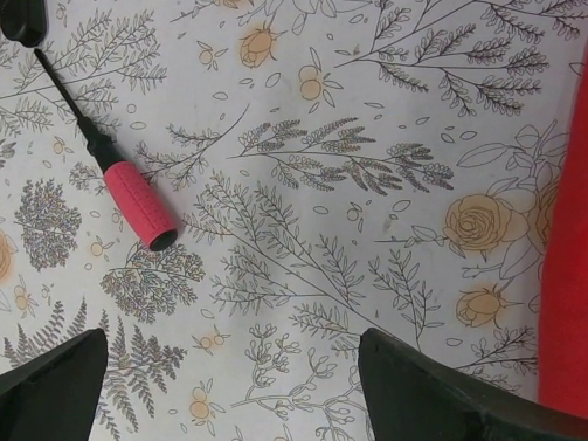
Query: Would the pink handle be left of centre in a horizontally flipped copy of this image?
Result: No
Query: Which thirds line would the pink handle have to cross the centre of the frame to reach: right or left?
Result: Right
